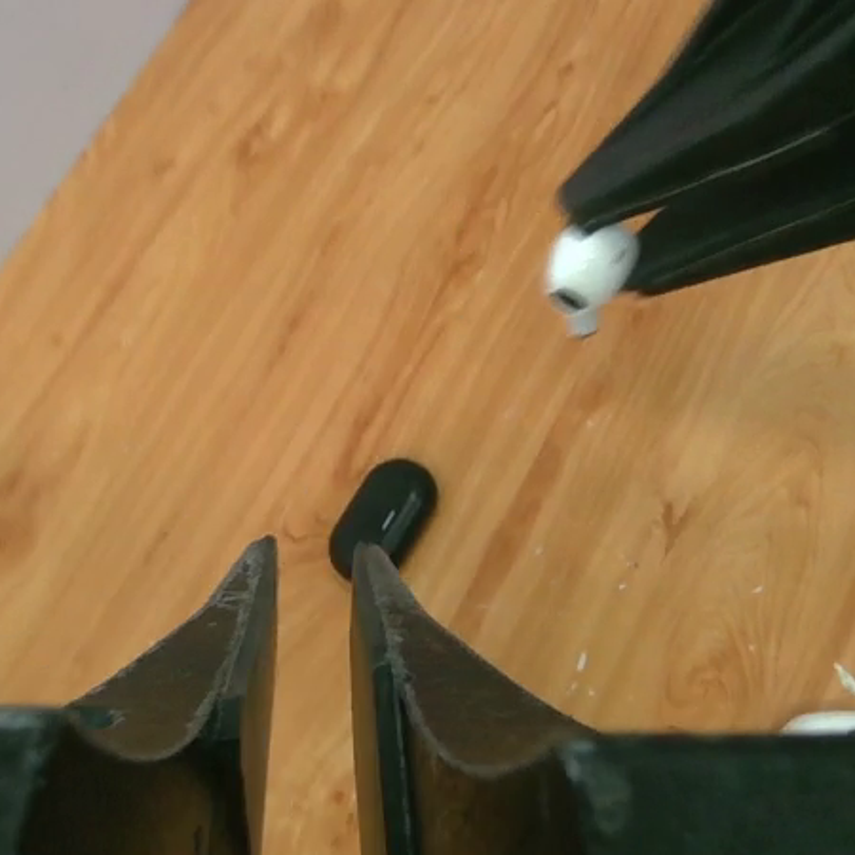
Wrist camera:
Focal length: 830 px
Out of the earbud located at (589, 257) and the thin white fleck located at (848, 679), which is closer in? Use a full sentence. In the comparison between the earbud located at (589, 257) and the thin white fleck located at (848, 679), the closer to the camera is the earbud.
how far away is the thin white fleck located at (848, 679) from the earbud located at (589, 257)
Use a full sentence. The vector from the earbud located at (589, 257) to the thin white fleck located at (848, 679) has a length of 26.7 cm.
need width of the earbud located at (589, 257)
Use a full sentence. The earbud located at (589, 257) measures 1.4 cm across.
